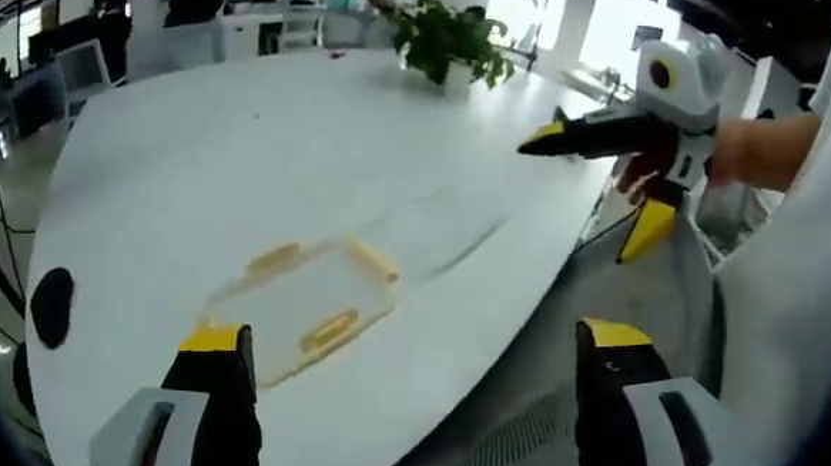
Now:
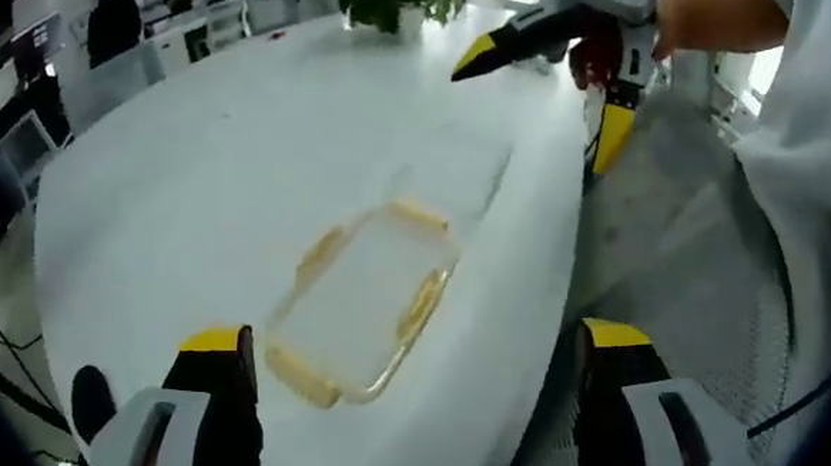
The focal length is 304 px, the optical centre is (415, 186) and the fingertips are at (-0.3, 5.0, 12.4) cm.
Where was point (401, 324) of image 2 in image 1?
[303, 339]
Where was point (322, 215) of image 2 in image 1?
[294, 231]
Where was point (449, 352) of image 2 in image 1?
[340, 383]
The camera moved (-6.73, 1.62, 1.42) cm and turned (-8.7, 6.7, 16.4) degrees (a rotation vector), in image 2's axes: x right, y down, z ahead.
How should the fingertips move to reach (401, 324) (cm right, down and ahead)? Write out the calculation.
In image 1: (303, 339)
Lens distortion: too large to triangulate
Depth by eye ≈ 19.7 cm
Right of the camera ≈ -1.0 cm
Down from the camera ≈ 9.7 cm
From the fingertips = (right, down, depth) - fingertips = (-1.0, 9.7, 19.7) - (-0.3, 5.0, 12.4) = (-0.7, 4.7, 7.3) cm
Is that point where the fingertips would close? no
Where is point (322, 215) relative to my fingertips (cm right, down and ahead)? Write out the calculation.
In image 1: (294, 231)
Lens distortion: too large to triangulate
Depth by eye ≈ 30.9 cm
Right of the camera ≈ -9.8 cm
Down from the camera ≈ 3.1 cm
From the fingertips = (right, down, depth) - fingertips = (-9.8, 3.1, 30.9) - (-0.3, 5.0, 12.4) = (-9.5, -1.9, 18.5) cm
Is that point where the fingertips would close? no
